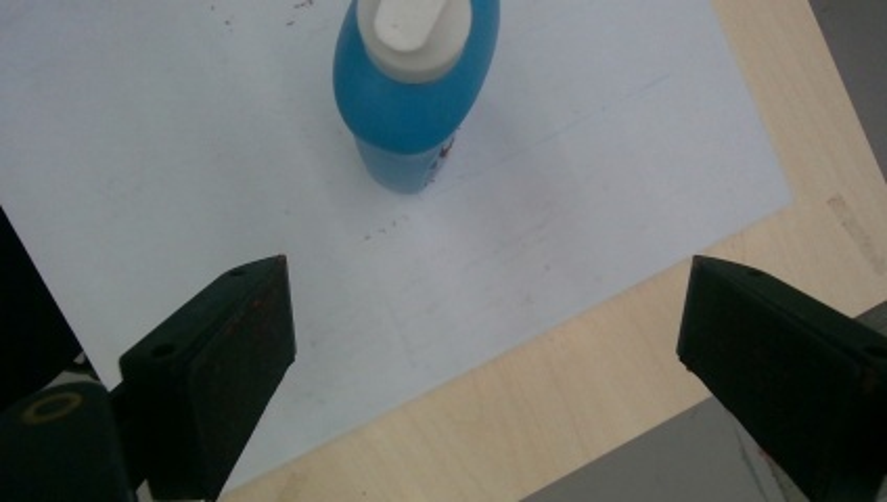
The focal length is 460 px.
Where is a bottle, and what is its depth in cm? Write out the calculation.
Location: (417, 88)
Endpoints: (335, 97), (475, 97)
Size in pixels = 475 - 335 = 140 px
Physical size ≈ 4.9 cm
Distance = focal length × physical size / size in pixels = 460 × 4.9 / 140 = 16.1 cm
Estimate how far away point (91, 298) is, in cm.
30.5
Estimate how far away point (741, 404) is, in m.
0.081
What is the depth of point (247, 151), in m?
0.309
